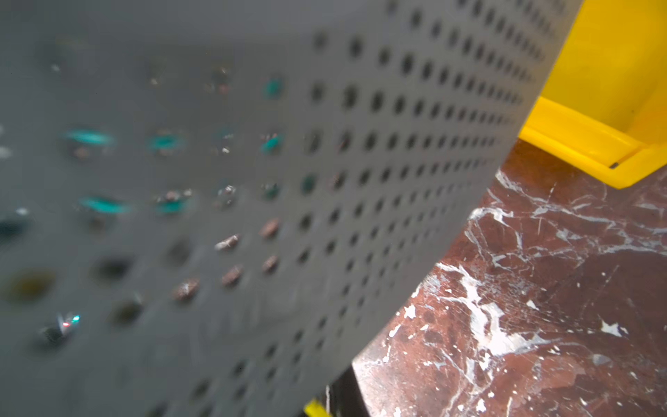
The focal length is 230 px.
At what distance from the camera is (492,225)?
0.682ft

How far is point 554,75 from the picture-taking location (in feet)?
0.683

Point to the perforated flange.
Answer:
(253, 181)

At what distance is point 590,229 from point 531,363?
0.365 feet

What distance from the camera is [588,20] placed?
20.8 cm

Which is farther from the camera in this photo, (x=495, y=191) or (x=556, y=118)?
(x=495, y=191)

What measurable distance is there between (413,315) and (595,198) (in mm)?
173

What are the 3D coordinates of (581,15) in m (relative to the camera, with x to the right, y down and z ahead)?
(0.230, -0.163, 0.210)

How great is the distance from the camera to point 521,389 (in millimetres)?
186

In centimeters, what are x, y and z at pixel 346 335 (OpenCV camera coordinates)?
(0.7, 3.7, 7.5)

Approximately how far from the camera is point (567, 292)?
18.7 centimetres

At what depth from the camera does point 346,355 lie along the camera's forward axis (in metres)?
0.077

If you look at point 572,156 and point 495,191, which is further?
point 495,191

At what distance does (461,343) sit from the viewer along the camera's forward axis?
0.201 m

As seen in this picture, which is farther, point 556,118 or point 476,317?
point 476,317

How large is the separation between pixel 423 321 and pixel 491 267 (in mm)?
74

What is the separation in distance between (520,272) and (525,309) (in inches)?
1.07

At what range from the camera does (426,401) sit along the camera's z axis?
0.202 m
